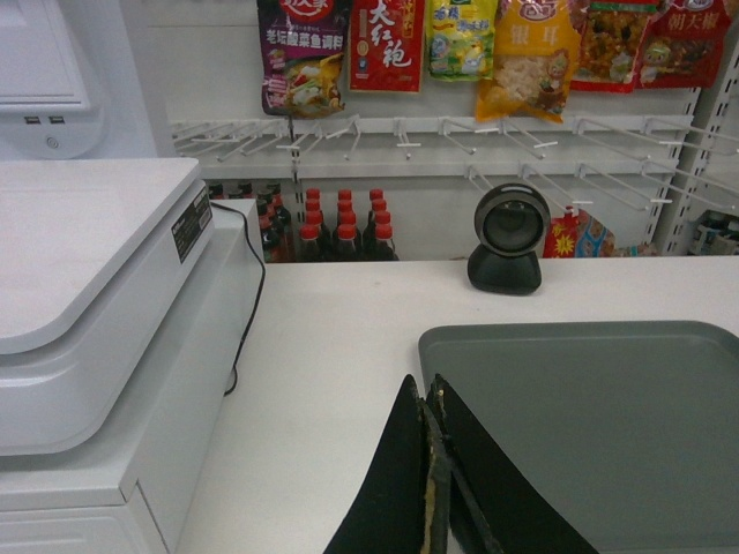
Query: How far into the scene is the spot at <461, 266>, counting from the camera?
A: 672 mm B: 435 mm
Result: A
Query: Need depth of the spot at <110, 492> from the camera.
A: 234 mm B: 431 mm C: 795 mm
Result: A
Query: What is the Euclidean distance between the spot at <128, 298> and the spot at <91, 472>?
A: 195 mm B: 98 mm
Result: B
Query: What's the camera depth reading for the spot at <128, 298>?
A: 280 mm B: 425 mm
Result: A
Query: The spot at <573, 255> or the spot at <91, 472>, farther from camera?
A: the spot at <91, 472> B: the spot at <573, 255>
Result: B
